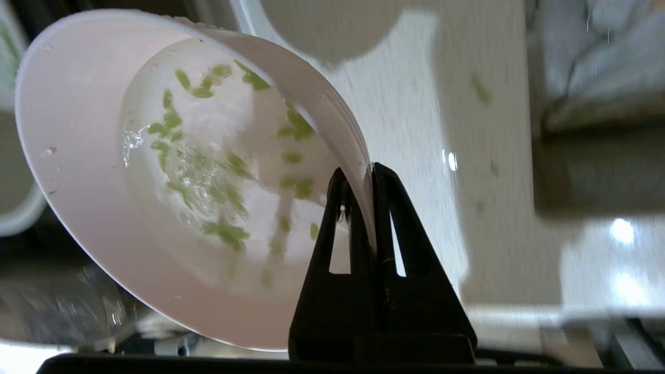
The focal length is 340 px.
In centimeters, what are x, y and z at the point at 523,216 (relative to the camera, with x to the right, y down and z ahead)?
(17.6, 2.6, 30.9)

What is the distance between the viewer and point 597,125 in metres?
0.272

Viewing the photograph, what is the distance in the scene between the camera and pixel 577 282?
0.318 meters

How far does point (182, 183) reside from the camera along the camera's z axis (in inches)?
7.09

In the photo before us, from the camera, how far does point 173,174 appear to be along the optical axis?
0.178 meters

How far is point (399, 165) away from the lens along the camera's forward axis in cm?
32.0

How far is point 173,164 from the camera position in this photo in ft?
0.575

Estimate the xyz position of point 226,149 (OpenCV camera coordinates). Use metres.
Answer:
(-0.055, -0.019, 0.170)

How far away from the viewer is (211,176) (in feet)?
0.578

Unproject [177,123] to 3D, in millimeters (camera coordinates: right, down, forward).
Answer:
(-79, -32, 167)

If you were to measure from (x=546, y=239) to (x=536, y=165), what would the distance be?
0.076m

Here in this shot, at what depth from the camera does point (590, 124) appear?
272 mm

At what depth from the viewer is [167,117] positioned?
0.537ft
